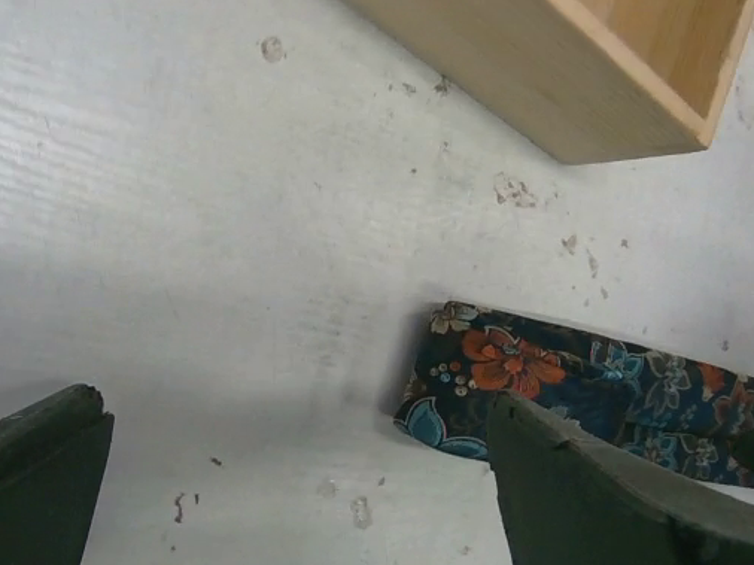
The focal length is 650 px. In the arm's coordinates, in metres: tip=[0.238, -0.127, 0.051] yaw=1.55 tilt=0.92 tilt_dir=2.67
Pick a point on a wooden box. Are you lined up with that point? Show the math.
Wooden box: at (593, 46)
Going straight down, the gripper lands at: (228, 375)
Gap right in the image ≈ 0.079 m
Gap up in the image ≈ 0.089 m
Image right, in the arm's axes = (cos(yaw), sin(yaw)) = (cos(1.55), sin(1.55)) = (0.021, 1.000)
Image up, in the arm's axes = (-sin(yaw), cos(yaw)) = (-1.000, 0.021)
Move = gap right * image right + gap up * image up = 0.079 * (0.021, 1.000) + 0.089 * (-1.000, 0.021) = (-0.087, 0.081) m
Target = tip + move = (0.238, -0.127) + (-0.087, 0.081) = (0.151, -0.046) m
Distance to move = sqrt((-0.087)^2 + 0.081^2) = 0.119 m
Lined up (within 0.02 m)? 0.119 >= 0.02, so no
